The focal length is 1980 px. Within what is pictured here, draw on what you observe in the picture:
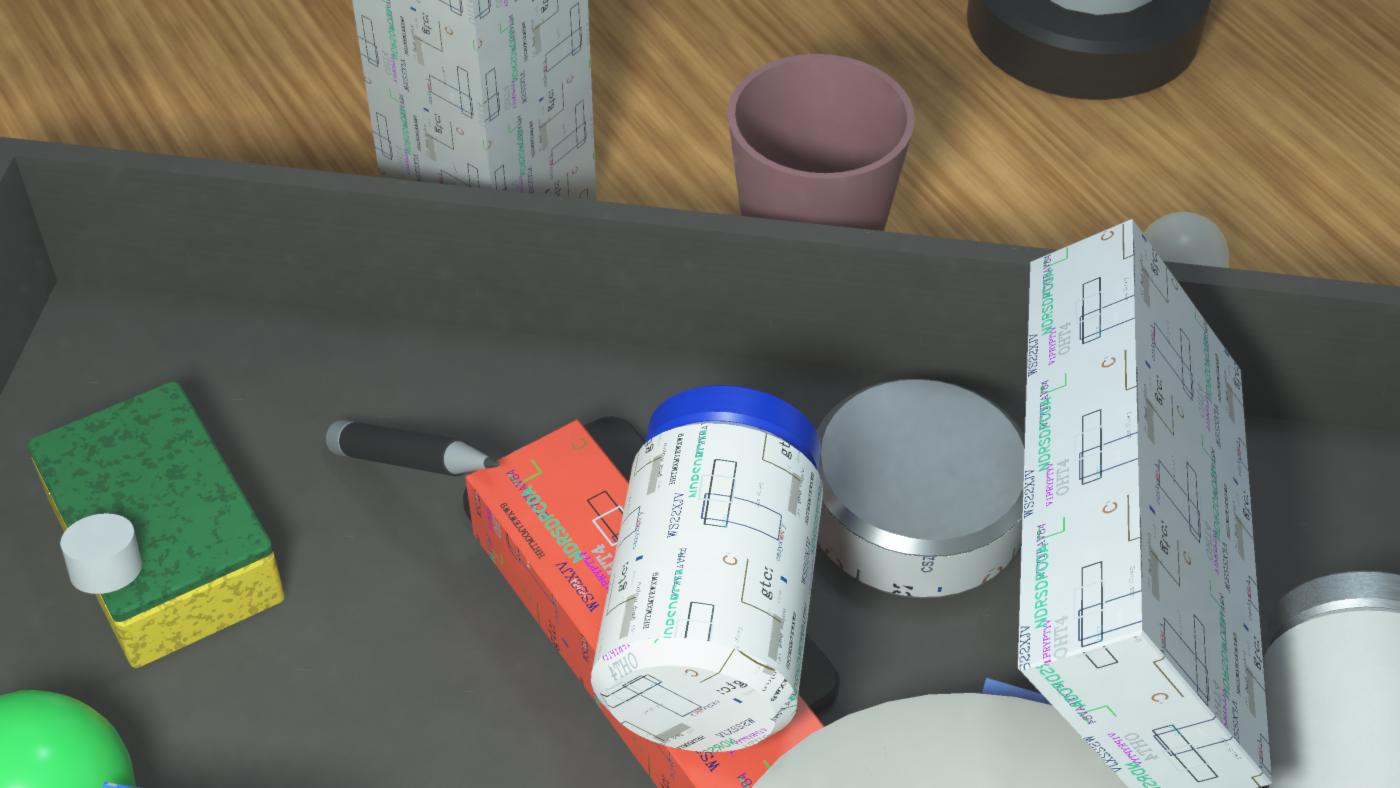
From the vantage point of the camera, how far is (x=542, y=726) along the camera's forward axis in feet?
2.31

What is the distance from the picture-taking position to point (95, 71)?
938 mm

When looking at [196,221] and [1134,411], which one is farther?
[196,221]

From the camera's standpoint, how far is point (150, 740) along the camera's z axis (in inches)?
27.51

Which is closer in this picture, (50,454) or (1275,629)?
(1275,629)

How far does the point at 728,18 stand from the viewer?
0.97 m

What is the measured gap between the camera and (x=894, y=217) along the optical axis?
879 millimetres

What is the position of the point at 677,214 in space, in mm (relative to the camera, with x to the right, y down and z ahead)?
(-9, -70, 771)

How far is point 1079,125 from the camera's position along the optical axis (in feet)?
3.02

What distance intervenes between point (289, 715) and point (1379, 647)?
1.230 ft

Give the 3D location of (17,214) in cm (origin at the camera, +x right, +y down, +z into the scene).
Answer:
(-27.6, -7.2, 79.9)

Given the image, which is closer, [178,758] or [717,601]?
[717,601]

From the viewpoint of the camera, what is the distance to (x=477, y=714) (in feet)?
2.32

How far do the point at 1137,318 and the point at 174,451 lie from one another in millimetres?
354

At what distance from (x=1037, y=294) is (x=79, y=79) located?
494mm

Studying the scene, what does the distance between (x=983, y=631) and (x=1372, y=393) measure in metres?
0.19

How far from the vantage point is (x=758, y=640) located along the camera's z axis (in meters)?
0.60
